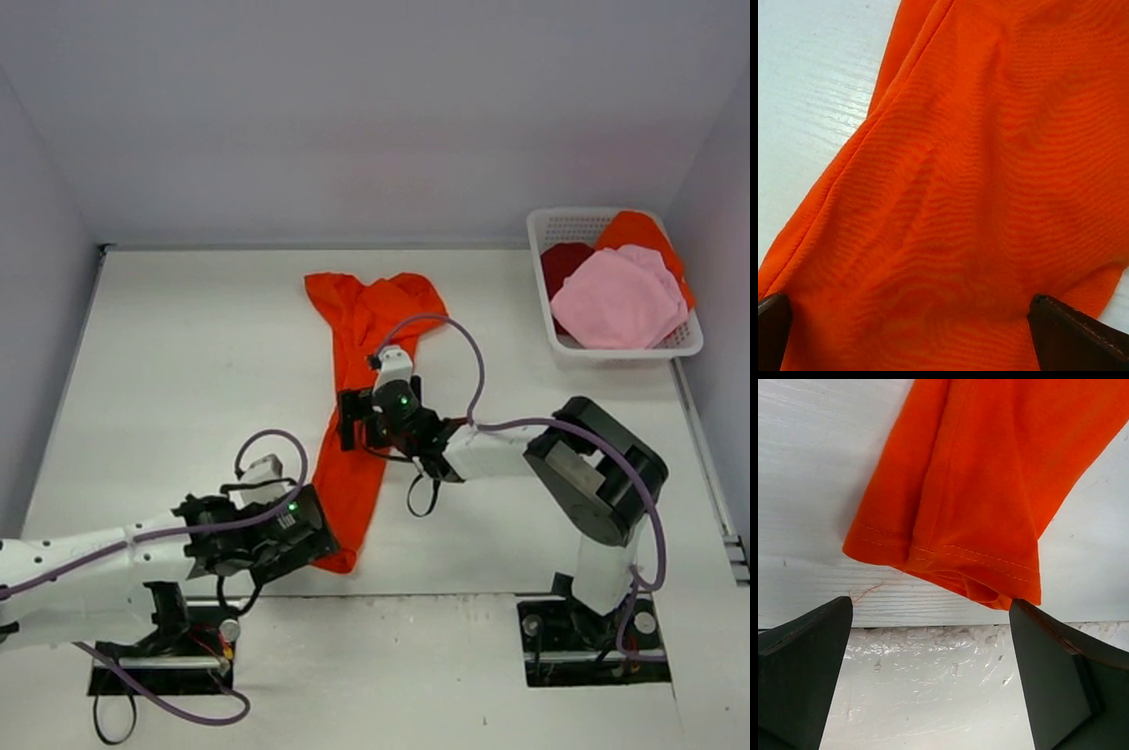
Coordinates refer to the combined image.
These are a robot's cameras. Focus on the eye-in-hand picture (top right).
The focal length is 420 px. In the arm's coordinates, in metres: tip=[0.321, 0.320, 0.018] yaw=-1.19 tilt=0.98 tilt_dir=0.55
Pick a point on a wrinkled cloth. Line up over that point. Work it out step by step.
Wrinkled cloth: at (996, 206)
Spot straight below the gripper: (907, 304)
Offset right in the picture ~ 0.032 m
Offset up in the picture ~ 0.034 m
Picture right, in the arm's axes = (cos(yaw), sin(yaw)) = (cos(-1.19), sin(-1.19)) = (0.372, -0.928)
Picture up, in the arm's axes = (-sin(yaw), cos(yaw)) = (0.928, 0.372)
Move = offset right * picture right + offset up * picture up = 0.032 * (0.372, -0.928) + 0.034 * (0.928, 0.372) = (0.043, -0.017) m
New position = tip + move = (0.321, 0.320) + (0.043, -0.017) = (0.364, 0.303) m
Distance to move = sqrt(0.043**2 + (-0.017)**2) = 0.046 m
Lined up to begin with (within 0.02 m)? 0.046 >= 0.02, so no
